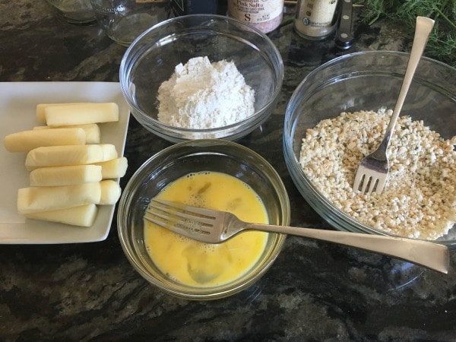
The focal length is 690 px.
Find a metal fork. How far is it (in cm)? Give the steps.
Location: (233, 226)
Opposite edges: (144, 215), (448, 256)
Size in pixels = √((448 − 144)² + (256 − 215)²) = 307 px
Real size ≈ 21.3 cm
Distance from the camera = focal length × real size ÷ size in pixels = 690 × 21.3 ÷ 307 = 47.9 cm
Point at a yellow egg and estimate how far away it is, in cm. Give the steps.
Location: (202, 254)
Opposite edges: (173, 278), (245, 184)
Size in pixels = √((245 − 173)² + (278 − 184)²) = 118 px
Real size ≈ 8.4 cm
Distance from the camera = focal length × real size ÷ size in pixels = 690 × 8.4 ÷ 118 = 49.1 cm
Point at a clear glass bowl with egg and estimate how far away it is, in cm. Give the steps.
Location: (181, 168)
Opposite edges: (121, 242), (278, 175)
Size in pixels = √((278 − 121)² + (242 − 175)²) = 171 px
Real size ≈ 12.8 cm
Distance from the camera = focal length × real size ÷ size in pixels = 690 × 12.8 ÷ 171 = 51.6 cm
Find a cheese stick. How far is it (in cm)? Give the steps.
Location: (69, 155)
Opposite edges: (25, 159), (116, 151)
Size in pixels = √((116 − 25)² + (159 − 151)²) = 91 px
Real size ≈ 6.7 cm
Distance from the camera = focal length × real size ÷ size in pixels = 690 × 6.7 ÷ 91 = 50.8 cm
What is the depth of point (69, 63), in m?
0.621
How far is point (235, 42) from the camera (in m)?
0.609
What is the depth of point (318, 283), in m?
0.493
